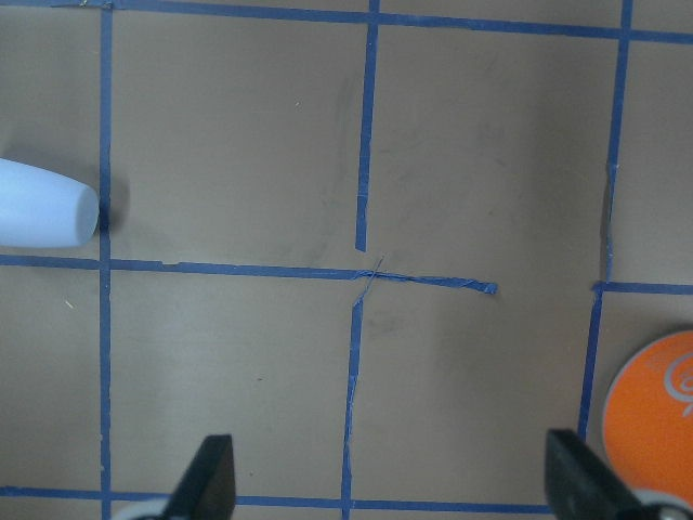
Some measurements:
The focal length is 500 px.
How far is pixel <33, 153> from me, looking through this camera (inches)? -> approx. 18.4 in
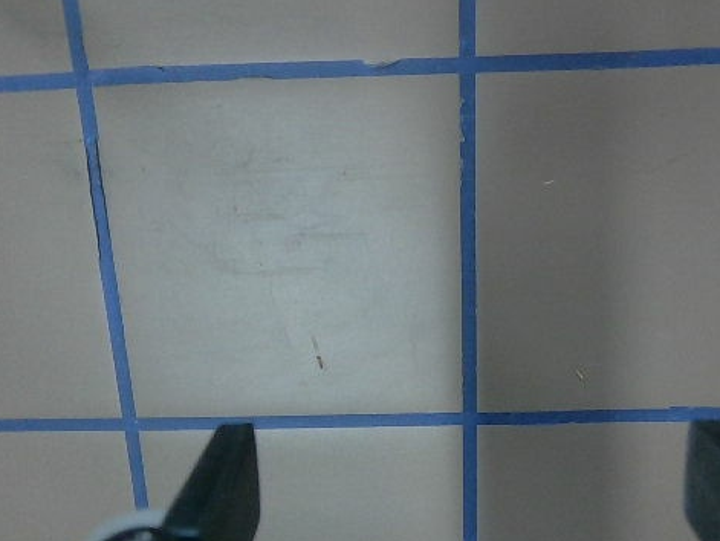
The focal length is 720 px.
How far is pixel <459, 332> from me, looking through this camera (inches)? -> approx. 18.8 in
